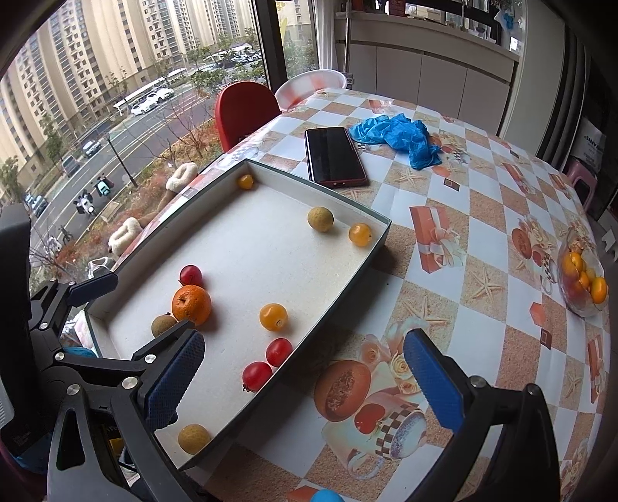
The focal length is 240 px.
[request] how far between the shallow white tray at (254, 246) and the small yellow fruit at (320, 218)
No need to be exact.
[reply] 7 cm.
[request] Looking at the picture, what's the actual width of the small yellow fruit at (320, 218)? No need to be exact.
[reply] 3 cm.
[request] What's nearer the camera in this picture, the phone or the small yellow fruit at (320, 218)?
[reply] The small yellow fruit.
[request] Compute the depth of the shallow white tray in camera coordinates. No need to be exact.
[reply] 25 cm.
